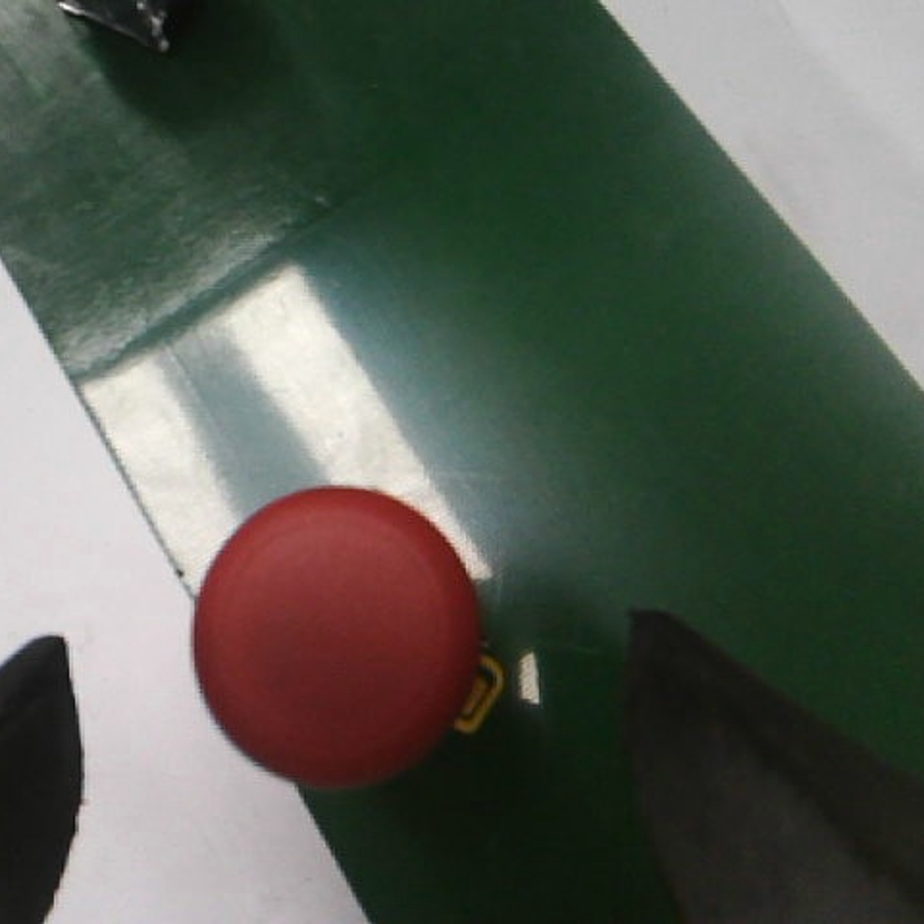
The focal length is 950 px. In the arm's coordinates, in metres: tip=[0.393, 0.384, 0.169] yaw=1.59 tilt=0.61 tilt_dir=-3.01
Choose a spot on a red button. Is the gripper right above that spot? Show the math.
Red button: pixel (335, 626)
Spot straight below the gripper: (364, 699)
Offset right in the picture ≈ -0.001 m
Offset up in the picture ≈ 0.007 m
Picture right, in the arm's axes = (cos(yaw), sin(yaw)) = (cos(1.59), sin(1.59)) = (-0.019, 1.000)
Picture up, in the arm's axes = (-sin(yaw), cos(yaw)) = (-1.000, -0.019)
Move = offset right × picture right + offset up × picture up = -0.001 × (-0.019, 1.000) + 0.007 × (-1.000, -0.019) = (-0.007, -0.001) m
Target = tip + move = (0.393, 0.384) + (-0.007, -0.001) = (0.386, 0.383) m
Length of the move = √((-0.007)² + (-0.001)²) = 0.007 m
Lined up (within 0.02 m)? 0.007 < 0.02, so yes
